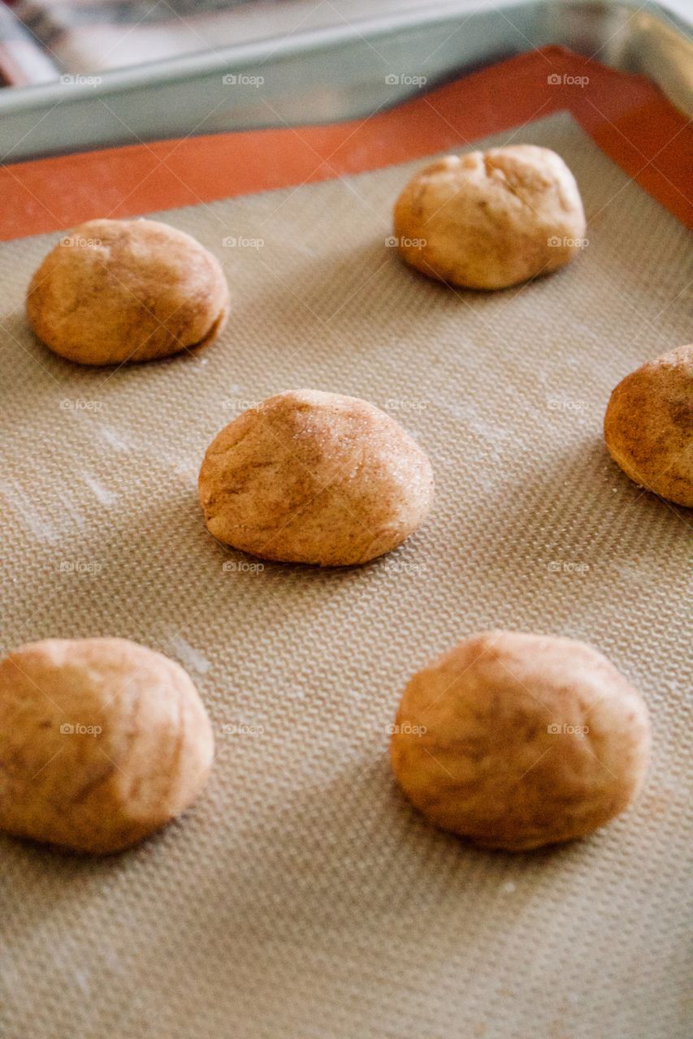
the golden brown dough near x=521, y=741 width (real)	0.05 meters
